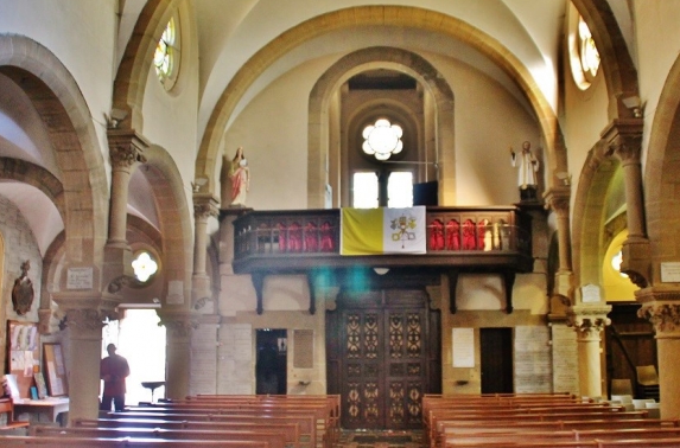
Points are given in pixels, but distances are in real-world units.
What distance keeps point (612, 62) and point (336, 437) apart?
942cm

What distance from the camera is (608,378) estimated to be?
2018 cm

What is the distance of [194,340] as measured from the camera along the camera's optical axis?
60.5 feet

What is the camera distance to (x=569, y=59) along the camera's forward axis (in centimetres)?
1570

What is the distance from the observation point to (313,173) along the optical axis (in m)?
19.3

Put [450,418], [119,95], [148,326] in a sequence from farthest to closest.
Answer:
[148,326] → [119,95] → [450,418]

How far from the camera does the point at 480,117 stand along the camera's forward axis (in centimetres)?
1925

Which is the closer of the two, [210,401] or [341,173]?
[210,401]

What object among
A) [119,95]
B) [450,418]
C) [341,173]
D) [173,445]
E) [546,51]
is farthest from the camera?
[341,173]

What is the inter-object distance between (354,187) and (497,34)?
8674 millimetres

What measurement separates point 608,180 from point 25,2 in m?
11.1

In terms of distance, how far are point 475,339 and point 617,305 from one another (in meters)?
5.11

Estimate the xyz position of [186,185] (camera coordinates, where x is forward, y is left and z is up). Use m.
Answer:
(16.09, 3.45, 0.87)

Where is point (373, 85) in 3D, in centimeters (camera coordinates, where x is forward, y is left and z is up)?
(2465, -116, 481)

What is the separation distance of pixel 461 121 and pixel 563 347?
6.61 meters

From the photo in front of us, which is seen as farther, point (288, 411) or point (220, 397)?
point (220, 397)

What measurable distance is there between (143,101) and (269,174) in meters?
6.87

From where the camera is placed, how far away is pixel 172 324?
15467 millimetres

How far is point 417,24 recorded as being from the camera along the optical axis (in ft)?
60.0

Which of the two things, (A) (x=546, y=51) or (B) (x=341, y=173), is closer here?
(A) (x=546, y=51)

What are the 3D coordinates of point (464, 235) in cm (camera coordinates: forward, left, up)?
(1694, -301, -27)

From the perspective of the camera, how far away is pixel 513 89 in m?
19.1

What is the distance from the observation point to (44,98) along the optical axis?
1052 centimetres
